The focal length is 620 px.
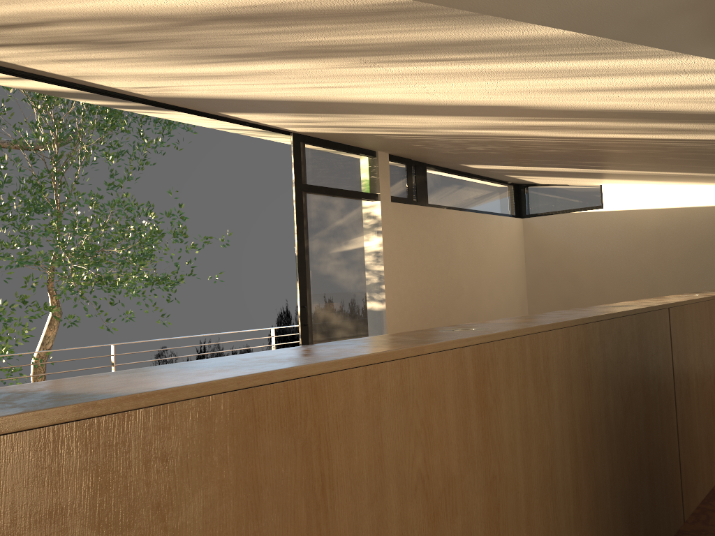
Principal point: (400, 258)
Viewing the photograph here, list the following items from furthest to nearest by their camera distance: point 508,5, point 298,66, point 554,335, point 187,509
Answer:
point 298,66 > point 508,5 > point 554,335 > point 187,509

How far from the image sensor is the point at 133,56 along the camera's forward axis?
308 cm

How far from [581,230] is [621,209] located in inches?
22.1

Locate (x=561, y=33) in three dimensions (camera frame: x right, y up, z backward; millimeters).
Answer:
(592, 832, -2273)

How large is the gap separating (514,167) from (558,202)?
1.75 metres

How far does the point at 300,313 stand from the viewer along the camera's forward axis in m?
5.19

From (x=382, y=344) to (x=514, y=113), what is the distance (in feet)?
8.93

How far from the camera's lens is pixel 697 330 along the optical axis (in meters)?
3.16

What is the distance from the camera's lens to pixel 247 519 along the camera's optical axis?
3.11 feet

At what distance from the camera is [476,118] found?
13.2 feet

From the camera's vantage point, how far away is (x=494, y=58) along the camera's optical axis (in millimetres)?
2654

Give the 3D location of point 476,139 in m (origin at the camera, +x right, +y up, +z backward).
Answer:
(0.61, 0.95, -4.93)

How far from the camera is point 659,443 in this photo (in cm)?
254

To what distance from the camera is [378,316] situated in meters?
5.97

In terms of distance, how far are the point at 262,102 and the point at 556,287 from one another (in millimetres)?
5203

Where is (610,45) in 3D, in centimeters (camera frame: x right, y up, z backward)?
(81, 82, -237)

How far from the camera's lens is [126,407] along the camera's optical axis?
0.81 metres

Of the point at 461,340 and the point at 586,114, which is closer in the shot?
the point at 461,340

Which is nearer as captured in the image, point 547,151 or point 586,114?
point 586,114

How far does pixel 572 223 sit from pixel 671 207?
1.22 meters

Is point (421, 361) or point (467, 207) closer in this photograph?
point (421, 361)

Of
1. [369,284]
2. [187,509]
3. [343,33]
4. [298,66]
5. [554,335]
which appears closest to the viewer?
[187,509]

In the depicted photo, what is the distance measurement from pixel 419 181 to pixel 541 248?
2366 millimetres
